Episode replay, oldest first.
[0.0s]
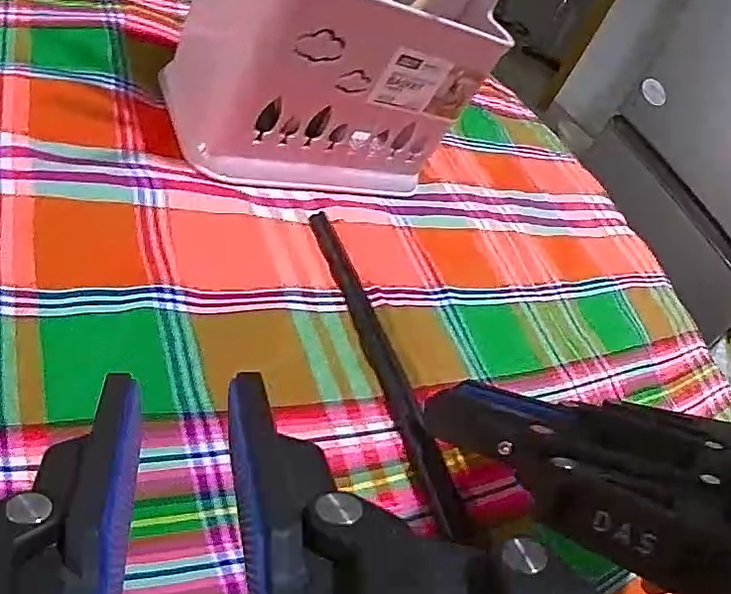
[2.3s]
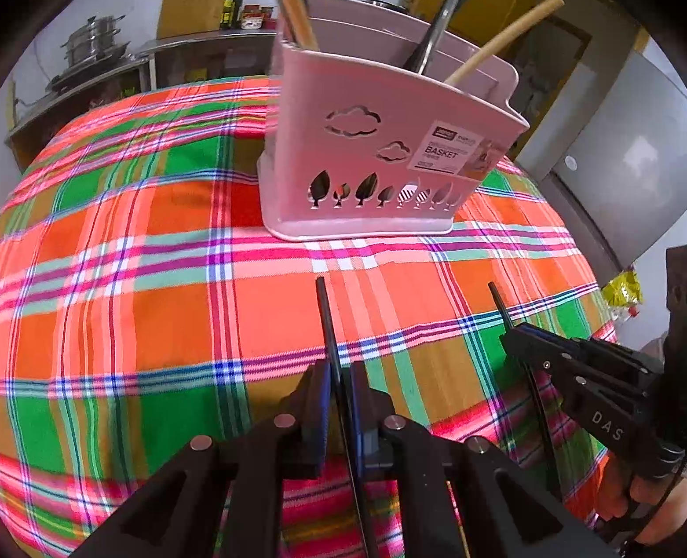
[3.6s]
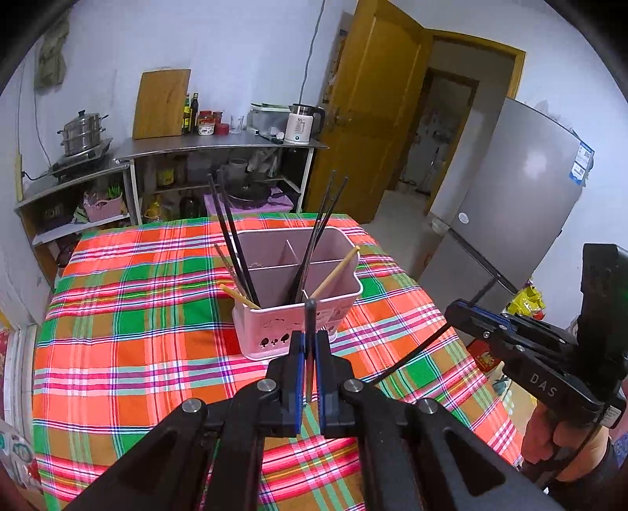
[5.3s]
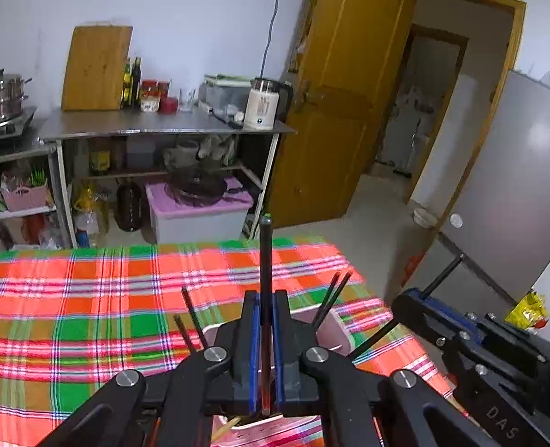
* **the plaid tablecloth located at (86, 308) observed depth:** 358 mm
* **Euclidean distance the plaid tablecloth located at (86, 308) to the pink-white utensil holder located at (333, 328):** 366 mm
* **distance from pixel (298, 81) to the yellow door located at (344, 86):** 336 mm
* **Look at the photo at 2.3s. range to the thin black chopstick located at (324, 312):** 139 mm
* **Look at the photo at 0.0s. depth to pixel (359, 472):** 219 mm
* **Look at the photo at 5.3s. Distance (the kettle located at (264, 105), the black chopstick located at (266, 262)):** 1266 mm
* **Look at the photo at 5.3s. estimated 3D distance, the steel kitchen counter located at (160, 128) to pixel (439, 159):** 2698 mm
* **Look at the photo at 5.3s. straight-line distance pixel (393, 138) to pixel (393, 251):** 2074 mm
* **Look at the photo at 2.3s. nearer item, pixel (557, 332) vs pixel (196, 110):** pixel (557, 332)
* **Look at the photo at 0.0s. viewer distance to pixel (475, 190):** 402 mm
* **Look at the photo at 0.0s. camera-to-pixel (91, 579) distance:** 68 mm
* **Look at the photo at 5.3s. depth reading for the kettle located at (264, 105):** 1243 mm
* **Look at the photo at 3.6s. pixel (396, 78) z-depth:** 1260 mm
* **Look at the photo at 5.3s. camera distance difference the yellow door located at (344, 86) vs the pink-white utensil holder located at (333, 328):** 1234 mm
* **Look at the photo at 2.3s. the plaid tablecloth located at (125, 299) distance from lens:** 111 mm
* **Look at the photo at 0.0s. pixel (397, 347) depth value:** 268 mm
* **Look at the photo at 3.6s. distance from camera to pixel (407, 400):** 302 mm
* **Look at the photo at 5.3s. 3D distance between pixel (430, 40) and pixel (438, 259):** 2994 mm
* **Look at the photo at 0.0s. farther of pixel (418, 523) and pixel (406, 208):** pixel (406, 208)
